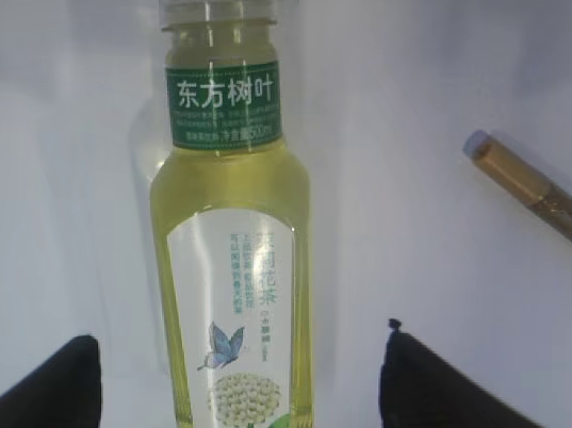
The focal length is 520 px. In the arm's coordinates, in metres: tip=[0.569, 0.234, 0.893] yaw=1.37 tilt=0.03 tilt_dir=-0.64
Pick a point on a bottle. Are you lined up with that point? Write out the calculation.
Bottle: pixel (229, 192)
Where the gripper would land: (242, 251)
Gap right in the picture ≈ -0.005 m
Gap up in the picture ≈ 0.020 m
Picture right, in the arm's axes = (cos(yaw), sin(yaw)) = (cos(1.37), sin(1.37)) = (0.199, 0.980)
Picture up, in the arm's axes = (-sin(yaw), cos(yaw)) = (-0.980, 0.199)
Move = gap right × picture right + gap up × picture up = -0.005 × (0.199, 0.980) + 0.020 × (-0.980, 0.199) = (-0.021, -0.001) m
Goal = tip + move = (0.569, 0.234) + (-0.021, -0.001) = (0.548, 0.233) m
Length of the move = √((-0.021)² + (-0.001)²) = 0.021 m
Lined up (within 0.02 m)? 0.021 ≥ 0.02, so no
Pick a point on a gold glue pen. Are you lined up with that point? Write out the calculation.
Gold glue pen: pixel (519, 177)
Where the gripper would land: (242, 251)
Gap right in the picture ≈ 0.117 m
Gap up in the picture ≈ 0.014 m
Picture right, in the arm's axes = (cos(yaw), sin(yaw)) = (cos(1.37), sin(1.37)) = (0.199, 0.980)
Picture up, in the arm's axes = (-sin(yaw), cos(yaw)) = (-0.980, 0.199)
Move = gap right × picture right + gap up × picture up = 0.117 × (0.199, 0.980) + 0.014 × (-0.980, 0.199) = (0.010, 0.117) m
Goal = tip + move = (0.569, 0.234) + (0.010, 0.117) = (0.579, 0.351) m
Length of the move = √(0.010² + 0.117²) = 0.117 m
Lined up (within 0.02 m)? 0.117 ≥ 0.02, so no
